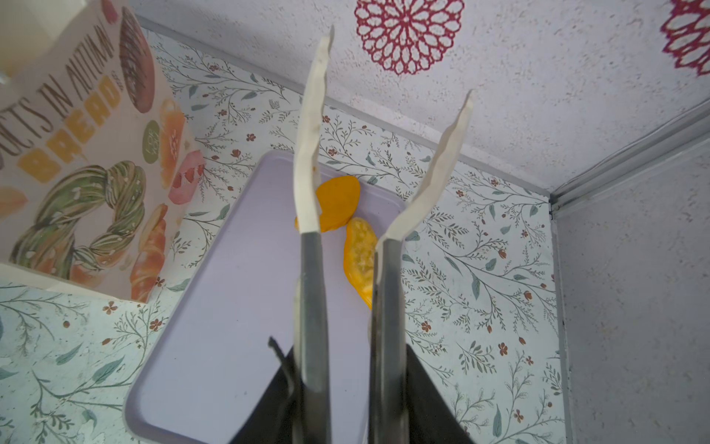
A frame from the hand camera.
- What's the depth to point (x=459, y=65)? Roughly is fine. Say it as you would aloud.
- forty-three centimetres
- Report the point-to-point distance between point (x=450, y=269) and point (x=484, y=166). Roughly is fine. Say it as you would aloud.
- twenty-six centimetres
- How far does point (x=629, y=23) sit from point (x=459, y=65)? Roughly is fine. Say it as you would aloud.
- twenty-one centimetres
- As seen in the photo, which lies farther from the camera: point (x=629, y=23) or point (x=484, y=166)?
- point (x=484, y=166)
- Can you estimate how far point (x=380, y=245) is from point (x=265, y=108)? Roughly is fine. Say it as you would aloud.
- forty-seven centimetres
- Quick one: point (x=380, y=245) or point (x=265, y=108), which is farther out from the camera?
- point (x=265, y=108)
